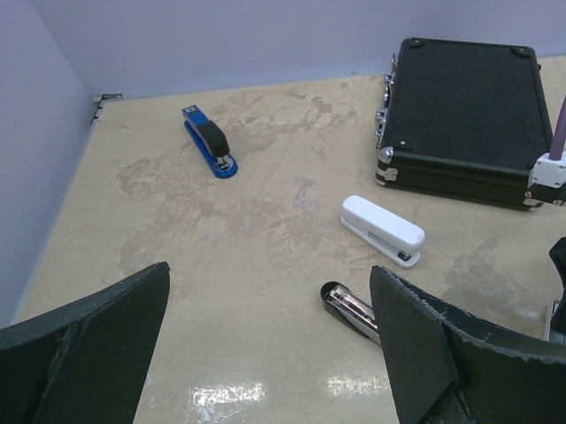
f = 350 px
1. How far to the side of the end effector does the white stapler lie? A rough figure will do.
11 centimetres right
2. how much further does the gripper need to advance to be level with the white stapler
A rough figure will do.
16 centimetres
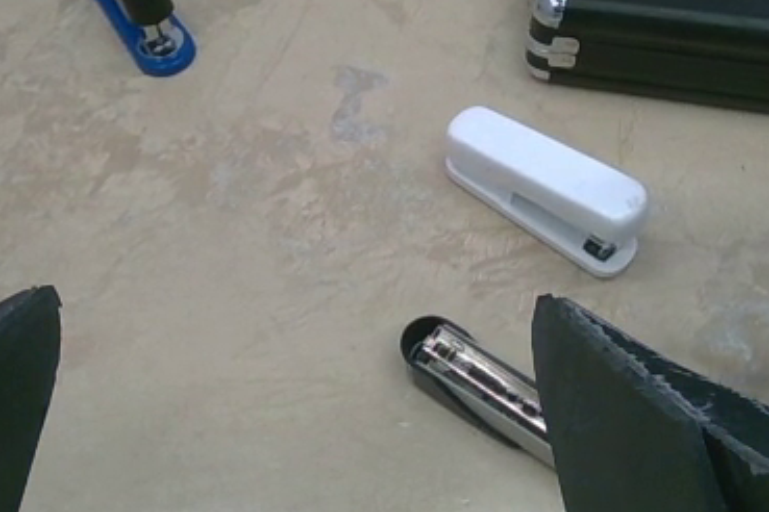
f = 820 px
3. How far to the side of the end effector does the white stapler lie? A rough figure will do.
12 centimetres right
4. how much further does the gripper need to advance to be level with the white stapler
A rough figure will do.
15 centimetres
